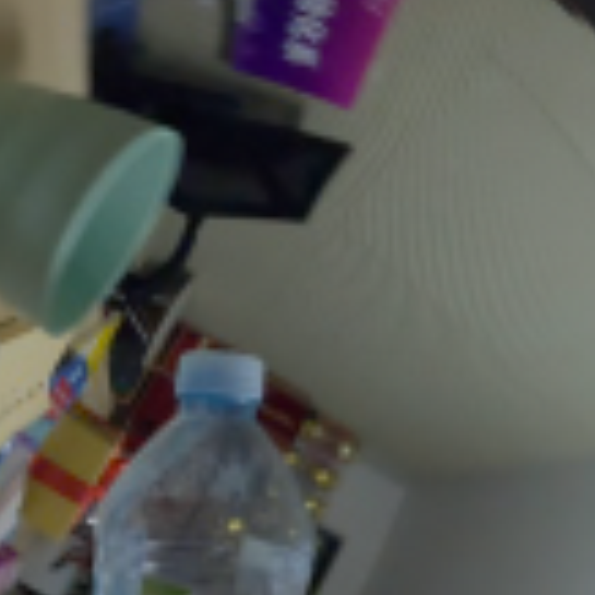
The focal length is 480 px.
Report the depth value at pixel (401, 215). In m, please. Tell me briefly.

In this image, the depth of pixel (401, 215) is roughly 1.812 meters.

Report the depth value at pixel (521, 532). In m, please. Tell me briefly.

In this image, the depth of pixel (521, 532) is roughly 2.317 meters.

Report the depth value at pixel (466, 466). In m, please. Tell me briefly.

In this image, the depth of pixel (466, 466) is roughly 3.049 meters.

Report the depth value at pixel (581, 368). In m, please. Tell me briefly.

In this image, the depth of pixel (581, 368) is roughly 1.856 meters.

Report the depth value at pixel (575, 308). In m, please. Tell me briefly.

In this image, the depth of pixel (575, 308) is roughly 1.663 meters.

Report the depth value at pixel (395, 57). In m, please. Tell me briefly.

In this image, the depth of pixel (395, 57) is roughly 1.311 meters.

